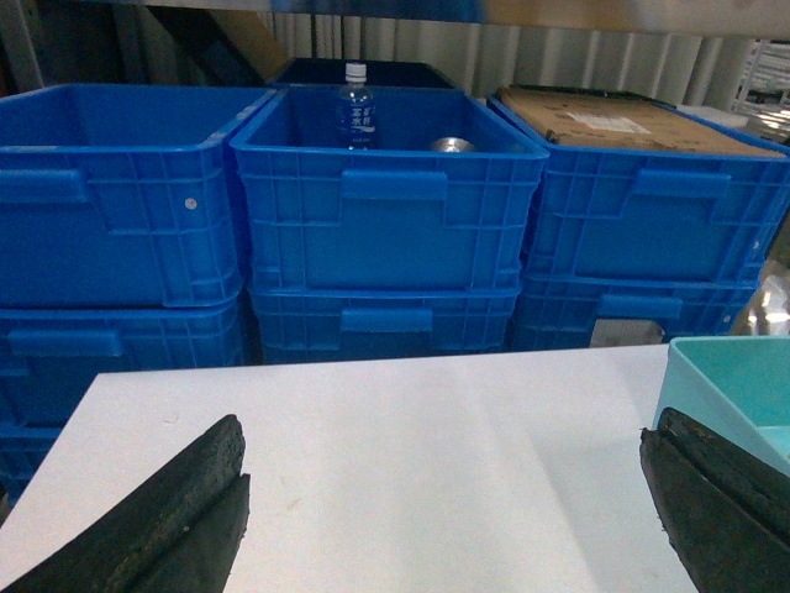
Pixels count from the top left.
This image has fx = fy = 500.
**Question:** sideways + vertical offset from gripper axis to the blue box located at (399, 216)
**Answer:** Left 13 millimeters, down 111 millimeters.

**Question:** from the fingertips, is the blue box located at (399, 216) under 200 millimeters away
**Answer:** No.

